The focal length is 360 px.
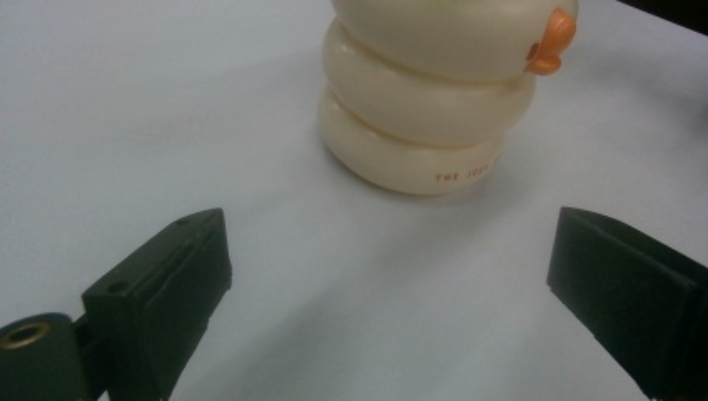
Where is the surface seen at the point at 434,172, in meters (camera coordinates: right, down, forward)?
(0.037, -0.013, 0.167)

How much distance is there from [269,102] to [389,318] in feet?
0.487

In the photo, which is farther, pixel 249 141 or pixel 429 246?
pixel 249 141

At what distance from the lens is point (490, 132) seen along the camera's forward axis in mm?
157

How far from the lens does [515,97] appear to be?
0.152 meters

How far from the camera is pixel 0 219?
0.483 feet

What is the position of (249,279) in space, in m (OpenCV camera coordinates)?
(-0.042, 0.032, 0.146)

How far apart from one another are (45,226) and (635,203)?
0.302 meters

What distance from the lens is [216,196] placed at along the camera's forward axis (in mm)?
171

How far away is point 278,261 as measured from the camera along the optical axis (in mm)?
154

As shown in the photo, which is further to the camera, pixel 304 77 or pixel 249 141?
pixel 304 77

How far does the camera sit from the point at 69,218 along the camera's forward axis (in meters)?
0.151

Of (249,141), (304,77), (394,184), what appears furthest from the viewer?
(304,77)

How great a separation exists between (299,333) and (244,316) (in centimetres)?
2.2

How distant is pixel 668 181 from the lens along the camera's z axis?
234 mm

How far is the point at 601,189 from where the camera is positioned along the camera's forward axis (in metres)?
0.217

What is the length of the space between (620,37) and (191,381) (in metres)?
0.500
